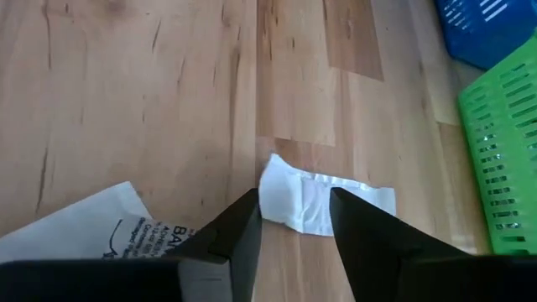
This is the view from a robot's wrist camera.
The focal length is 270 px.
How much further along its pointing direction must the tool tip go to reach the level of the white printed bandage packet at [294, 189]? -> 10 mm
